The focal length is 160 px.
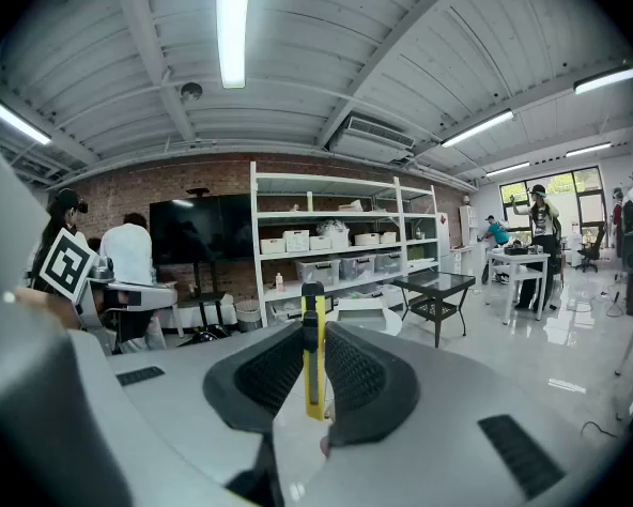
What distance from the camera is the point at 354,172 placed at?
264.6 centimetres

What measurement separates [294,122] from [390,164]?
6.473 ft

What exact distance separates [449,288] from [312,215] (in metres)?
1.465

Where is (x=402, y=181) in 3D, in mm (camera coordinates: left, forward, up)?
(-1849, 3043, 1539)

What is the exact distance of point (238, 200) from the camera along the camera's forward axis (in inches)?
63.10

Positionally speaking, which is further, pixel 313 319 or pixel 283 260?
pixel 283 260

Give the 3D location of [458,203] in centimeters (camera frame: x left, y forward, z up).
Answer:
(-430.1, 384.8, 147.6)

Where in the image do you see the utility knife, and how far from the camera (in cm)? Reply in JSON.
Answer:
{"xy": [313, 354], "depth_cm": 10.4}

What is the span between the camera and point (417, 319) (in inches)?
74.03

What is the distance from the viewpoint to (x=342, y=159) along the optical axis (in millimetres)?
2570

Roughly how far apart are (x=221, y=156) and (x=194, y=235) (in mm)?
1309

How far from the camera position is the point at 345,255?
7.962 ft

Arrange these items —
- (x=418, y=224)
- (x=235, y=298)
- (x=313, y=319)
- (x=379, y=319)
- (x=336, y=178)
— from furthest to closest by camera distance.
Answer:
(x=418, y=224) > (x=235, y=298) > (x=336, y=178) > (x=379, y=319) > (x=313, y=319)

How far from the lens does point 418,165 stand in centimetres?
266.6

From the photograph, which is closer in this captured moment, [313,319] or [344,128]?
[313,319]

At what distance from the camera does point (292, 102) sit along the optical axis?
1599mm

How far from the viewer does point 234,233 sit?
1628 millimetres

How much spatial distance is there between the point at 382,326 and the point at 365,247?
4.310 feet
